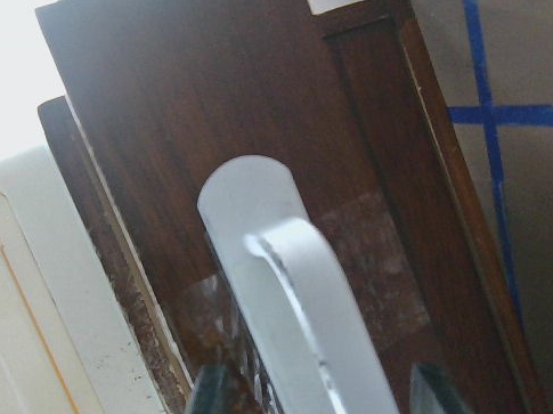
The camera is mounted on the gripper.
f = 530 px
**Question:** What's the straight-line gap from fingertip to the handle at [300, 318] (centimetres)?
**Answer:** 4.0 cm

